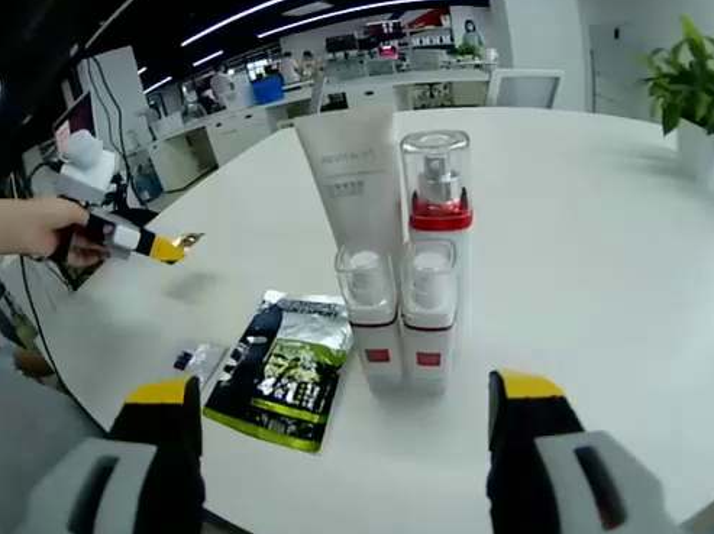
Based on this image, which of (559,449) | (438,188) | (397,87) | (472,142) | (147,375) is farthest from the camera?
(397,87)

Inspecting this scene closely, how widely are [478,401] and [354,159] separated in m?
0.187

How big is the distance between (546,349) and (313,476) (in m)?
0.203

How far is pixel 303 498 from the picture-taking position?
15.9cm

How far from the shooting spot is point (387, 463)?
17.3 cm

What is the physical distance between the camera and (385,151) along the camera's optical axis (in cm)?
16.2

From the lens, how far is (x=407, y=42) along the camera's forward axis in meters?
3.828

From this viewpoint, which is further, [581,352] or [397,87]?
[397,87]

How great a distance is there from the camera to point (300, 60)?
4.590 meters

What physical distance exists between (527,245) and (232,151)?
9.767 feet

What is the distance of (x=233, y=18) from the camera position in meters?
3.406

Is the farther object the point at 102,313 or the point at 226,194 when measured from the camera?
the point at 226,194

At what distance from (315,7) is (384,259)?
5.895m

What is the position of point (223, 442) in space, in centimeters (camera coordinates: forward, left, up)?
(19.8, 10.4, -14.4)

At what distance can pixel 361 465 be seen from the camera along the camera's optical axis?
0.576 ft

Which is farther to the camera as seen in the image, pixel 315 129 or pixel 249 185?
pixel 249 185

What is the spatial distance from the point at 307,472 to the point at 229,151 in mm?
3083

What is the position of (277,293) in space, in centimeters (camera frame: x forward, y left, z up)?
(33.4, 8.9, -3.0)

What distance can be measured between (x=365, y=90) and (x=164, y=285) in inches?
89.33

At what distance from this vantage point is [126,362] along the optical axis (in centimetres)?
27.6

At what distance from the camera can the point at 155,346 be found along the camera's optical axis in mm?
294

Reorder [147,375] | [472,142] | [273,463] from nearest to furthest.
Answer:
[273,463] → [147,375] → [472,142]

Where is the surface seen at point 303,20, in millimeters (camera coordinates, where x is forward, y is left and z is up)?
(4094, 925, 4412)
